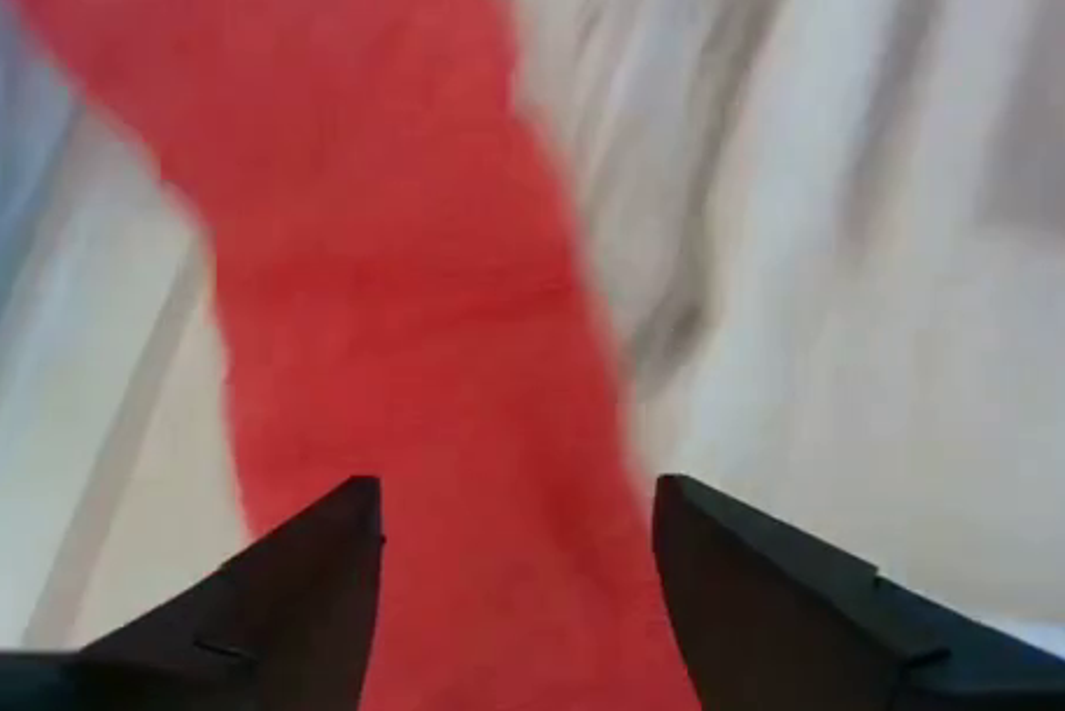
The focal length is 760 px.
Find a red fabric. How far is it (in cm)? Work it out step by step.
Pixel: (299, 71)
Opposite edges: (234, 426), (579, 274)
Size in the image = √((579 − 234)² + (426 − 274)²) = 377 px
True size ≈ 9.6 cm
Depth = focal length × true size / size in the image = 760 × 9.6 / 377 = 19.4 cm
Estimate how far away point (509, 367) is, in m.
0.18
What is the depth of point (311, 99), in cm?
21.1
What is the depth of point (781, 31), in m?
0.18
